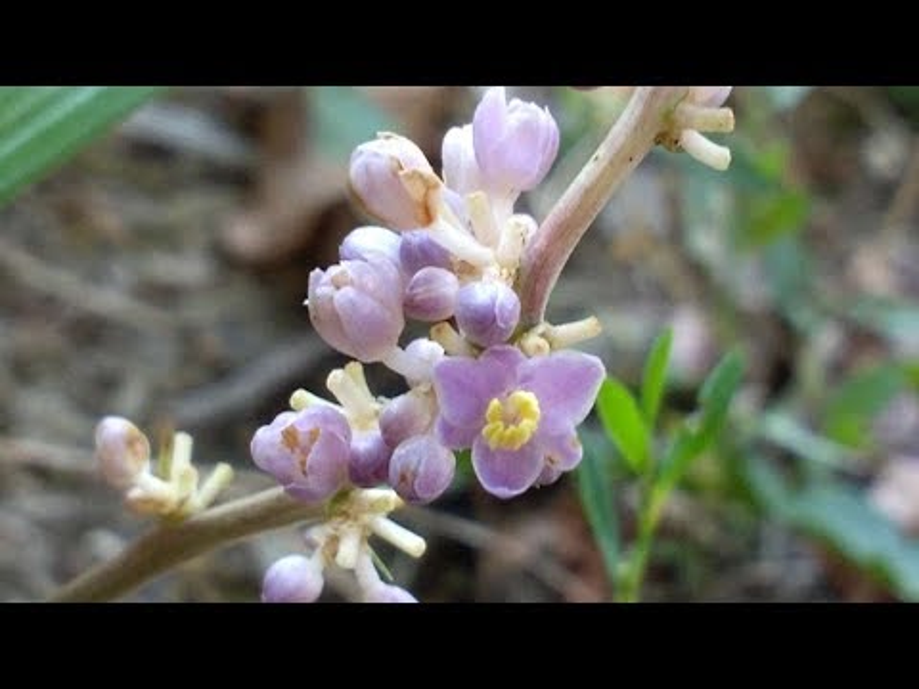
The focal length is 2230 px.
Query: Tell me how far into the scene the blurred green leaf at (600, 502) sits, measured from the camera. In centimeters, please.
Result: 19.8
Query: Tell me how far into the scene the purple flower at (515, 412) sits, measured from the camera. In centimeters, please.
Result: 14.3
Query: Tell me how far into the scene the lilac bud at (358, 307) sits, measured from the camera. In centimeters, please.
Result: 14.3
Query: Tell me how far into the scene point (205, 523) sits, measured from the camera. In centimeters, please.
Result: 16.1
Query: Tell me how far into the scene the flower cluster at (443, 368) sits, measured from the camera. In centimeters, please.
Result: 14.2
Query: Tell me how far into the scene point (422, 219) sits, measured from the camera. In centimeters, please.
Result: 14.4
